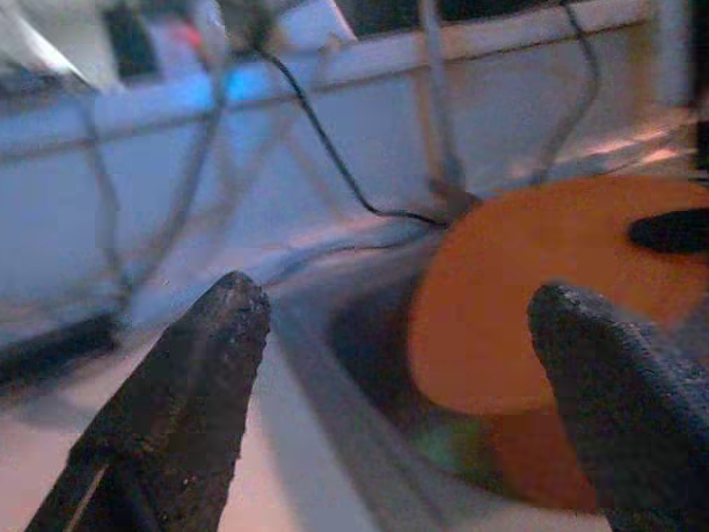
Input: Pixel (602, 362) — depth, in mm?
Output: 76
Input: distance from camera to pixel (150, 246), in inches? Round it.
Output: 19
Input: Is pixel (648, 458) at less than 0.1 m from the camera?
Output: yes
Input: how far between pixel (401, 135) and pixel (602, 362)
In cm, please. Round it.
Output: 51
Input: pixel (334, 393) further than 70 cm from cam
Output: no
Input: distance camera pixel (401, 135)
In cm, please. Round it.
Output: 56
